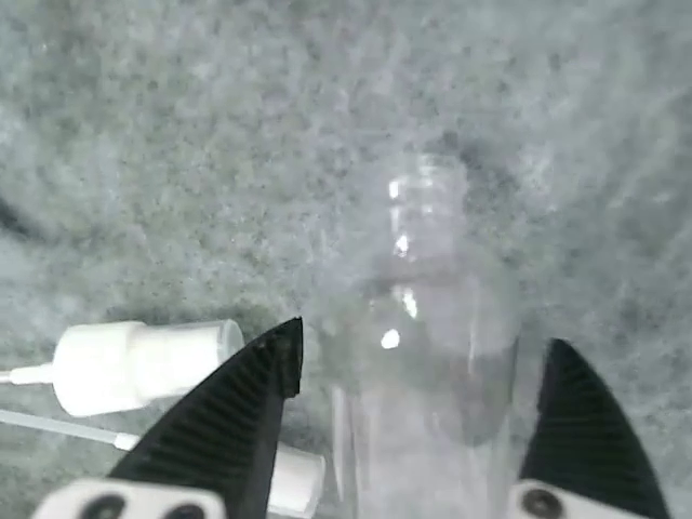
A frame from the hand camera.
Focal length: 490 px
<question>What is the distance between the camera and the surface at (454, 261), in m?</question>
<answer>That's 0.127 meters.</answer>
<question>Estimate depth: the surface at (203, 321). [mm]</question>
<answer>About 136 millimeters from the camera.</answer>
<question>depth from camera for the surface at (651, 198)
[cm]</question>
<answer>About 11.9 centimeters.</answer>
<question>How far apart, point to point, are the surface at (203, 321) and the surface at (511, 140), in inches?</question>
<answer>Just about 3.7 inches.</answer>
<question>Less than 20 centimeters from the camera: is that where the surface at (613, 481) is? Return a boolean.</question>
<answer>True</answer>
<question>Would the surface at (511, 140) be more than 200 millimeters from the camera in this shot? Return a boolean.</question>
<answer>False</answer>
